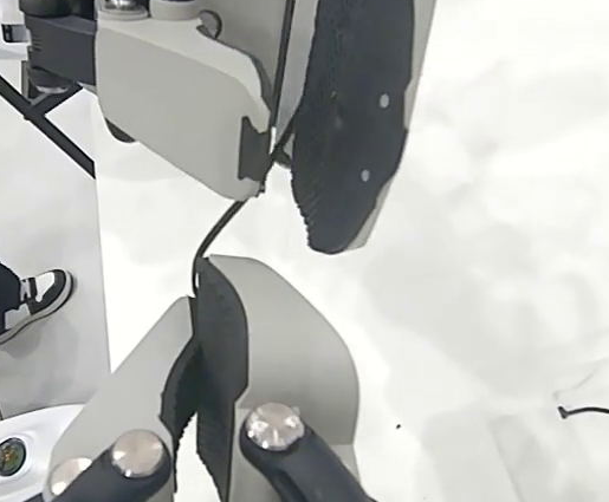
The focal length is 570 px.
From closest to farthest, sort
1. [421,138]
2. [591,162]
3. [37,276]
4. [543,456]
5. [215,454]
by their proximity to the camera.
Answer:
[215,454] < [543,456] < [591,162] < [421,138] < [37,276]

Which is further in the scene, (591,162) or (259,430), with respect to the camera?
(591,162)

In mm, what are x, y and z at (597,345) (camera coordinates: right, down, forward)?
(123, 44, 255)

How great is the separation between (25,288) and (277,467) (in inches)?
46.65

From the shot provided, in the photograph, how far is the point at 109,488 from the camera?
0.073 m

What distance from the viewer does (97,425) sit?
0.084 meters

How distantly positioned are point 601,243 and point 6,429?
0.688m

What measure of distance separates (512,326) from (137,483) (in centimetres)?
22.9

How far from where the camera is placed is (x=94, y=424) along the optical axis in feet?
0.278

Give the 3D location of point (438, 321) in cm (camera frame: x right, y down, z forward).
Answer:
(6.3, 4.0, 28.4)

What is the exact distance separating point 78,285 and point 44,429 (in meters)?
0.561

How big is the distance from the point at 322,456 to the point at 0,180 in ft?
5.384

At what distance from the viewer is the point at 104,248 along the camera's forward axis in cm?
39.4

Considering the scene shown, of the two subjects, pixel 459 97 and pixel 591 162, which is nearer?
pixel 591 162

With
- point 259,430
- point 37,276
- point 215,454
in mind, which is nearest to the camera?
point 259,430

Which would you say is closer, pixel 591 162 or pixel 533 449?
pixel 533 449

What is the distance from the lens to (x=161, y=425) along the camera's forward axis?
0.278 feet

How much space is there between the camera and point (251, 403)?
88 millimetres

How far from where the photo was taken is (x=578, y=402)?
9.74 inches

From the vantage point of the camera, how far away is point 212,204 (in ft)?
1.223

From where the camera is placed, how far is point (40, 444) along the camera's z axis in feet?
2.048

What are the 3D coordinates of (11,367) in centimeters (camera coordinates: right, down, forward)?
(-62.4, 26.9, 110.7)

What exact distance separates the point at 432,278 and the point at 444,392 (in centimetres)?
5.7
